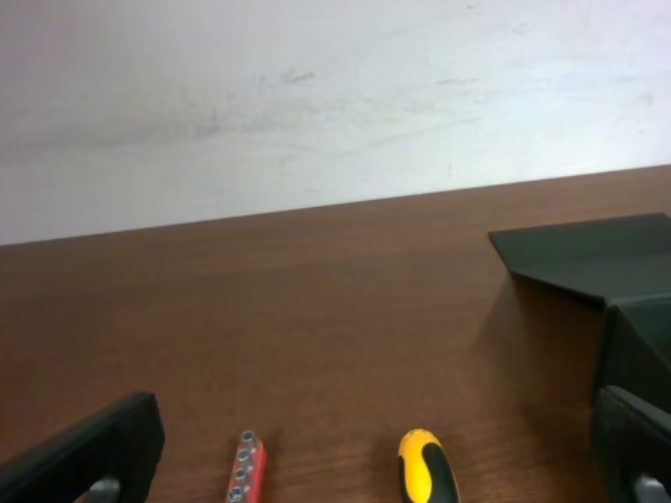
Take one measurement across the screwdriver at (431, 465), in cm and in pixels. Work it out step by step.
Physical size ≈ 2.7 cm
Endpoints: (399, 465), (449, 465)
Apparent size = 449 - 399 = 50 px
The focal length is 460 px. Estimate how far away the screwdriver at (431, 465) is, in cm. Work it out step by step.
Depth = focal length * physical size / apparent size = 460 * 2.7 / 50 = 24.8 cm
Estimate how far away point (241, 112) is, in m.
0.571
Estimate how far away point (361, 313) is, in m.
0.416
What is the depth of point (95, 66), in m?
0.532
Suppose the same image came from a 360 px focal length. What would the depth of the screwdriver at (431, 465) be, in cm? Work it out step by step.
Depth = focal length * physical size / apparent size = 360 * 2.7 / 50 = 19.4 cm
